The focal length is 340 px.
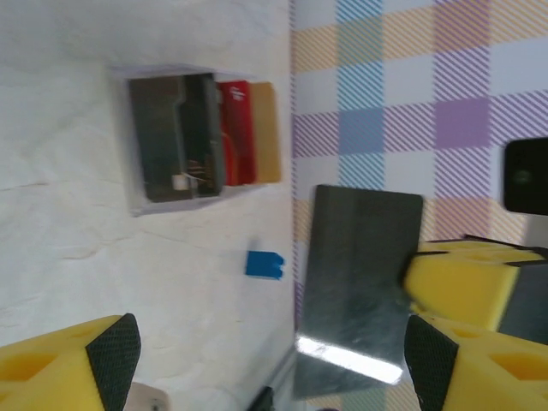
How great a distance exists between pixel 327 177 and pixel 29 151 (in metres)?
0.564

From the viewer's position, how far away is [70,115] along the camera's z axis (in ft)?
0.660

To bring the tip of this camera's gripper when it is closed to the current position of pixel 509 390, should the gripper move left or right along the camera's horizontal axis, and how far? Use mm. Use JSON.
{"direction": "right", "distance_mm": 39}

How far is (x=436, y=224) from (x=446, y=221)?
0.72 inches

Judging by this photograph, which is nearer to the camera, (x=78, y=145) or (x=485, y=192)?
(x=78, y=145)

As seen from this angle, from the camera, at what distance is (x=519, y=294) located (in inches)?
5.07

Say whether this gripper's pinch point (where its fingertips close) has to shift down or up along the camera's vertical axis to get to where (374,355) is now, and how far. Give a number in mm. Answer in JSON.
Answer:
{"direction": "down", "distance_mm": 28}

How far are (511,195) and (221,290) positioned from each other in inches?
11.24

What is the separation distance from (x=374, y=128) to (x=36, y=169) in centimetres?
58.7

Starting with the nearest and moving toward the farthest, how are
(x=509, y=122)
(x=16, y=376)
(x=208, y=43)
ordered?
(x=16, y=376), (x=208, y=43), (x=509, y=122)

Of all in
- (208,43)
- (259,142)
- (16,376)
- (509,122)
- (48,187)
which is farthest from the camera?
(509,122)

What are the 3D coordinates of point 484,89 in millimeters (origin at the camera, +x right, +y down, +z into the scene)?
(375, -204, 580)

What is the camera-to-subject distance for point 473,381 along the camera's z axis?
0.210 ft

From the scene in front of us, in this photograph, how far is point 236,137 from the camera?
0.283 meters

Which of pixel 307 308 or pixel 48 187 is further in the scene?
pixel 48 187

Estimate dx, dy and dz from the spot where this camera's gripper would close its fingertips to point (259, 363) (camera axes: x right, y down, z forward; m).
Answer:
(-0.014, 0.190, 0.387)

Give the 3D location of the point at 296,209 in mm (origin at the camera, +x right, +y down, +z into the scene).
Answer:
(58, 6, 708)

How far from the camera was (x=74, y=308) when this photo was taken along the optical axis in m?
0.204

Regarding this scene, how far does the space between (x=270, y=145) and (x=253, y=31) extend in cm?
24.7

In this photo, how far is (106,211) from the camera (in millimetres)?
227

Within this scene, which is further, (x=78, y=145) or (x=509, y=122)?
(x=509, y=122)

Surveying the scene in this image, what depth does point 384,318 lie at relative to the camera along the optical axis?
14.2 cm

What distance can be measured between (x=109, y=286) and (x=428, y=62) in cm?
64.0

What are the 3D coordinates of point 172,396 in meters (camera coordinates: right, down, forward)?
(-0.085, 0.168, 0.293)

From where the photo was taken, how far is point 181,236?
307 millimetres

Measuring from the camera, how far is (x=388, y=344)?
14.3 cm

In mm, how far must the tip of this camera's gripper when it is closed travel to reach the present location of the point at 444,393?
43
